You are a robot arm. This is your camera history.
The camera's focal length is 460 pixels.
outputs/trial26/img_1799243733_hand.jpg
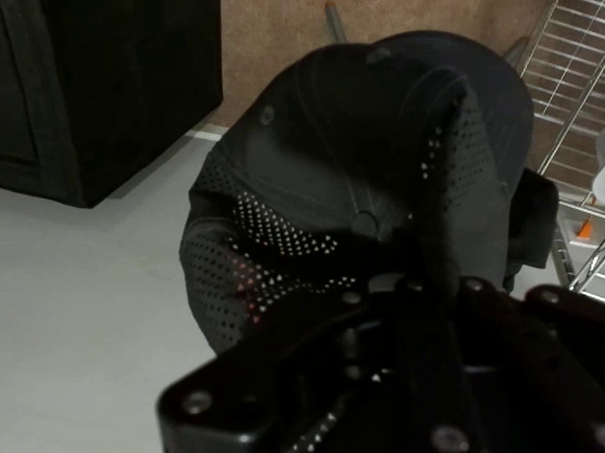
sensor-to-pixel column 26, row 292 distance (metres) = 0.97
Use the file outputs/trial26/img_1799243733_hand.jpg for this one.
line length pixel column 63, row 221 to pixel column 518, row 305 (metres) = 1.24
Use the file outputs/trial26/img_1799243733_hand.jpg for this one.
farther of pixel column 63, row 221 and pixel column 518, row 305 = pixel column 63, row 221
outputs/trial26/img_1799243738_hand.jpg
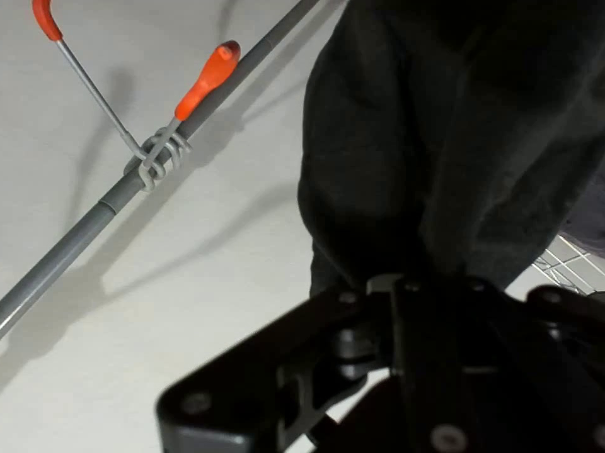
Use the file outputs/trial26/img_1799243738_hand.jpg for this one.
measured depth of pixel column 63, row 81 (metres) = 0.89
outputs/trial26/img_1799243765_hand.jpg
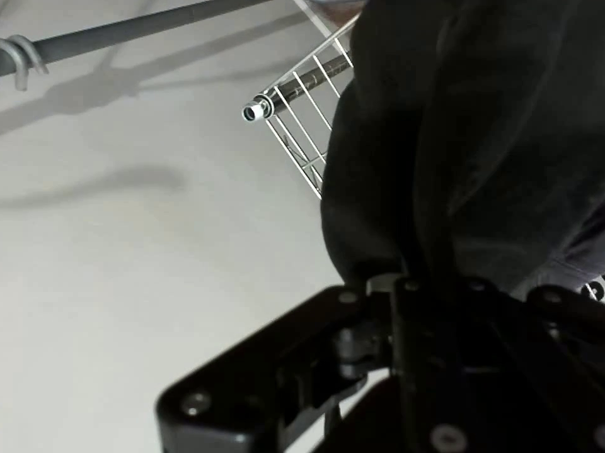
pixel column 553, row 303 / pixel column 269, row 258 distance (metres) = 0.75
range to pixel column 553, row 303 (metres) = 0.11
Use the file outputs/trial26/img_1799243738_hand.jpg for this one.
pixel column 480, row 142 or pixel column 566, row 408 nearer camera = pixel column 566, row 408
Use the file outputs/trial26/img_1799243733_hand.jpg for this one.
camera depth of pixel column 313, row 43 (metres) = 1.42
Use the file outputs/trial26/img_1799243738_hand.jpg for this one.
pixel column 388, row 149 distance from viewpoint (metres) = 0.16
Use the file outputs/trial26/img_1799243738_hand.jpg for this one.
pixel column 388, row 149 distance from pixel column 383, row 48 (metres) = 0.03
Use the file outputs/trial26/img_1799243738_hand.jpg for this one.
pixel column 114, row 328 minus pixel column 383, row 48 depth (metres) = 0.54
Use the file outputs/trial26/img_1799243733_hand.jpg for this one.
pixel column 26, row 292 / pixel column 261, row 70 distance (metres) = 0.94
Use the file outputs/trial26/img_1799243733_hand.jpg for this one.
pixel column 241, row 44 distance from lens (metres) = 1.48
